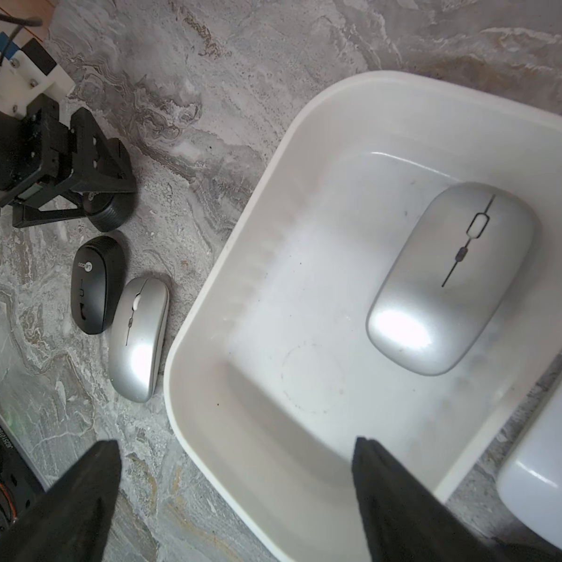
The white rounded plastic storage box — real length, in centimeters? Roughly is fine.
25

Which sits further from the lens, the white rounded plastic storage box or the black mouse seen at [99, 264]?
black mouse

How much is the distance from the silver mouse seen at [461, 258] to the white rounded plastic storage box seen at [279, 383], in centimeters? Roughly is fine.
15

